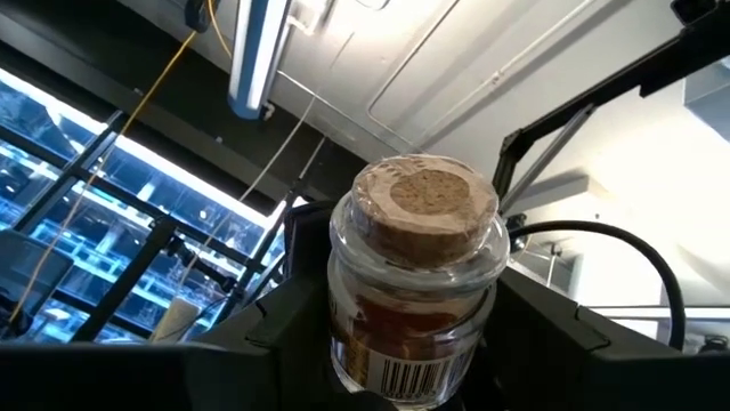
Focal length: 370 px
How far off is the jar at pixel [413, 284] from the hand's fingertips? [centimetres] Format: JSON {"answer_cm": 3.8}
